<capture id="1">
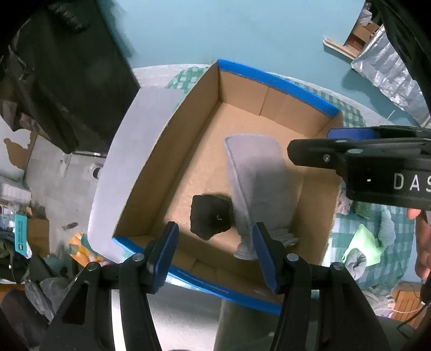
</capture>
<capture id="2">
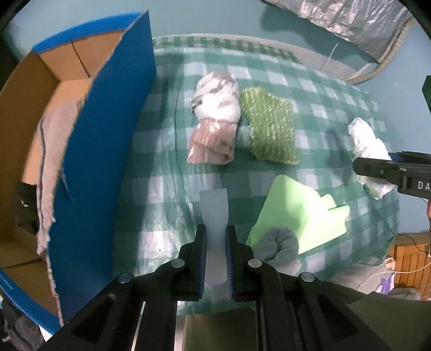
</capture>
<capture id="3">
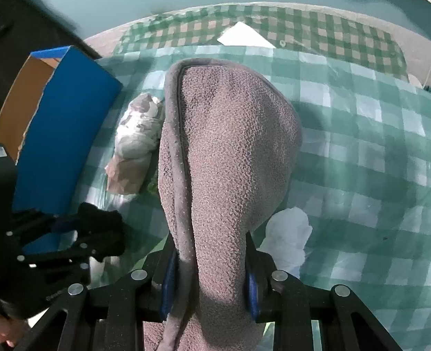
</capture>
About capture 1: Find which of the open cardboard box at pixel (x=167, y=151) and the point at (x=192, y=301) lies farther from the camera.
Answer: The point at (x=192, y=301)
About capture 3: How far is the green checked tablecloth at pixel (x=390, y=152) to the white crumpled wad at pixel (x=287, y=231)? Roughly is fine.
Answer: 0.15 metres
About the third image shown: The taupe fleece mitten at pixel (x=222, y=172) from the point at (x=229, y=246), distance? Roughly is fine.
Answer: 0.03 metres
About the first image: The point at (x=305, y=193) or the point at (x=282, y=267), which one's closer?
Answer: The point at (x=282, y=267)
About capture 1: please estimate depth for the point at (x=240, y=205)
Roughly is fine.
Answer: 0.23 metres
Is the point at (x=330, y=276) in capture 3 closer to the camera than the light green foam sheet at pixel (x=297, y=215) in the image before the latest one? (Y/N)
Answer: Y
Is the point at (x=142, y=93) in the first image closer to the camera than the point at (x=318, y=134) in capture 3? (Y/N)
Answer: N
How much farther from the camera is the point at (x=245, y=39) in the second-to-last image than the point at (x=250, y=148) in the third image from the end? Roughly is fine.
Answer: 0.41 metres
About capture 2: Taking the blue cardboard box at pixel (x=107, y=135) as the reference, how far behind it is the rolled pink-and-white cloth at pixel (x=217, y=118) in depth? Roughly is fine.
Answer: 0.05 metres
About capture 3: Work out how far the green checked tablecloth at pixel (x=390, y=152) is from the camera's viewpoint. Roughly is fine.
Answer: 0.17 metres
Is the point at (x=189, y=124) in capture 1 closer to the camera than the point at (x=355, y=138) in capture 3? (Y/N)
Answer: N
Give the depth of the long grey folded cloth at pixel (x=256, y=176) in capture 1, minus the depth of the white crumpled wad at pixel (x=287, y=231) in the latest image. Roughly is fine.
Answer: 0.06 metres
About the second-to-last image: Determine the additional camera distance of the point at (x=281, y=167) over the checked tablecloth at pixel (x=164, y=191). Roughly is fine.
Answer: 0.03 metres
